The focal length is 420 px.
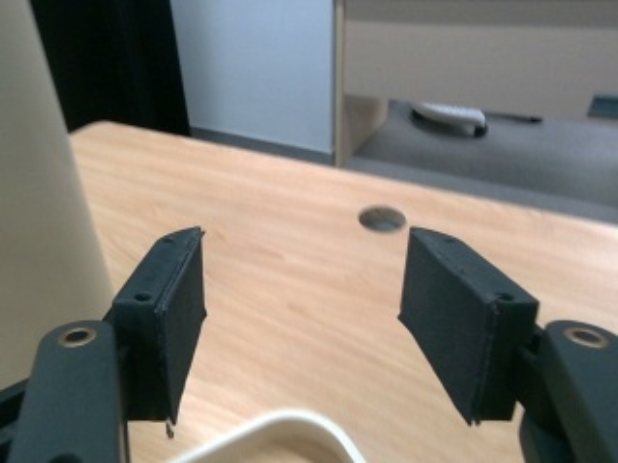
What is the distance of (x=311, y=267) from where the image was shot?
39.5 cm

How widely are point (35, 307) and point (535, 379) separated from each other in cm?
21.3

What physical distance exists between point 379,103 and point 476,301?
6.656 feet

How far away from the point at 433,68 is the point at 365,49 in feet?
0.78

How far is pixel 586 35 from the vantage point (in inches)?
46.08

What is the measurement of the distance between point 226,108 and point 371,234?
5.195ft

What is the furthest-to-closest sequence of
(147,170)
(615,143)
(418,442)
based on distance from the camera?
(615,143) → (147,170) → (418,442)

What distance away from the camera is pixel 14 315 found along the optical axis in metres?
0.19

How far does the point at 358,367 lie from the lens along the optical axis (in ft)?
1.01

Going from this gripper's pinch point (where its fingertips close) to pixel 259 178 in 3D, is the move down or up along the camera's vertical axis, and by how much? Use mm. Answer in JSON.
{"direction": "up", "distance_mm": 76}

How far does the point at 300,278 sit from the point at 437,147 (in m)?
1.65

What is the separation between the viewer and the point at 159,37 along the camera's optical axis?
58.56 inches

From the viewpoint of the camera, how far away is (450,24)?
51.19 inches

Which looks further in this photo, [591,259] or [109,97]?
[109,97]

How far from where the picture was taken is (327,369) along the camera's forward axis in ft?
1.00

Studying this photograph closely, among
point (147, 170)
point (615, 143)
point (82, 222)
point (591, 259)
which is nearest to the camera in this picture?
point (82, 222)

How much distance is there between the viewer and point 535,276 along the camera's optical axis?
1.255ft

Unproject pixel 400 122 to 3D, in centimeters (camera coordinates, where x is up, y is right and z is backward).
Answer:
(53.3, 44.2, -209.9)

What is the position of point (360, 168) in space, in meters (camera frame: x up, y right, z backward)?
(0.259, 0.206, -1.762)

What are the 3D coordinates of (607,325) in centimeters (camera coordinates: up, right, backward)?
(-7.1, 22.5, -33.9)

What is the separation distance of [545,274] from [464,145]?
1.62 metres

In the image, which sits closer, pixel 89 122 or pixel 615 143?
pixel 89 122

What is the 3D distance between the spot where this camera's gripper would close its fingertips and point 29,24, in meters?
0.16

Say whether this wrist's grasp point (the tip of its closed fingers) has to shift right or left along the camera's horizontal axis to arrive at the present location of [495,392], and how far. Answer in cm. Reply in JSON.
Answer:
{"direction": "right", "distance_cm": 3.5}

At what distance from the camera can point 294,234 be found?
0.44 m

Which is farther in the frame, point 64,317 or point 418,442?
point 418,442

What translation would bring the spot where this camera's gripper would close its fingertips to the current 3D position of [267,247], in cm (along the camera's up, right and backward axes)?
(-0.8, -4.1, -30.7)
